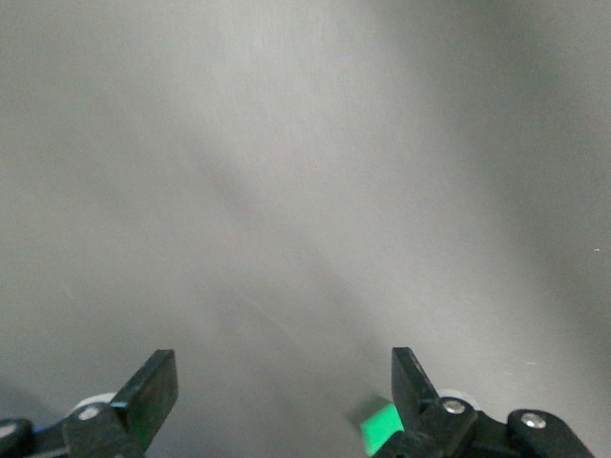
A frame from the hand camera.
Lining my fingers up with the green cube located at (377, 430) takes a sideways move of 7 cm right.
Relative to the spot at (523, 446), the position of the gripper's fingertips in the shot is higher.
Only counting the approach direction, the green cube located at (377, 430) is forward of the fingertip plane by 15 cm.
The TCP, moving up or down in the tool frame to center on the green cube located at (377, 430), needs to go 13 cm down.
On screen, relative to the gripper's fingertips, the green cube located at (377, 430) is lower.
